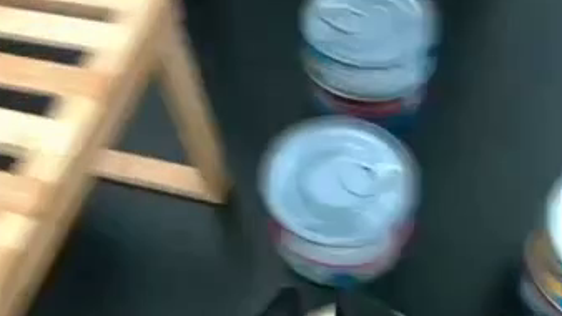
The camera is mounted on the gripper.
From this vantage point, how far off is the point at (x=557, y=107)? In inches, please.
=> 15.7
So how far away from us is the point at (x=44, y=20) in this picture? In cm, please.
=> 24.2
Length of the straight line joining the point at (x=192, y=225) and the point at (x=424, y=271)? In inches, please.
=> 6.2
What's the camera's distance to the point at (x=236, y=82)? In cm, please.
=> 43.7
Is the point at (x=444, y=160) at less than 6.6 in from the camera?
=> No.
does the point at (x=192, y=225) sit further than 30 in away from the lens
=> No.
